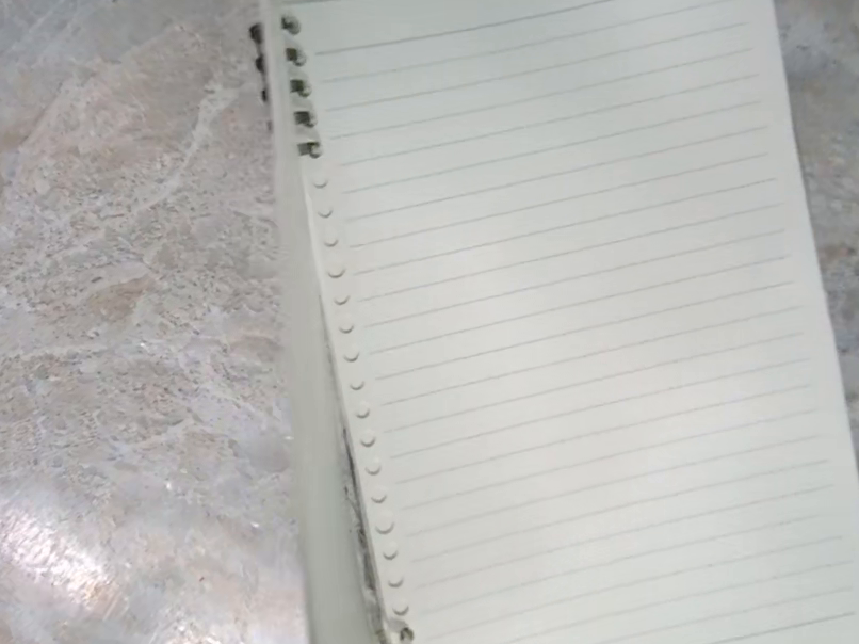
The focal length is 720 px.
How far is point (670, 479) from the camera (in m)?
0.27
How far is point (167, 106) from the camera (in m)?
0.26
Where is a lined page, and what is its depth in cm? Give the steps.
Position in the image: (579, 324)
Endpoints: (340, 388), (824, 298)
Size in pixels = √((824 − 340)² + (388 − 298)²) = 492 px
Actual size ≈ 18.4 cm
Depth = focal length × actual size / size in pixels = 720 × 18.4 / 492 = 26.9 cm
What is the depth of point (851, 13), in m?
0.27
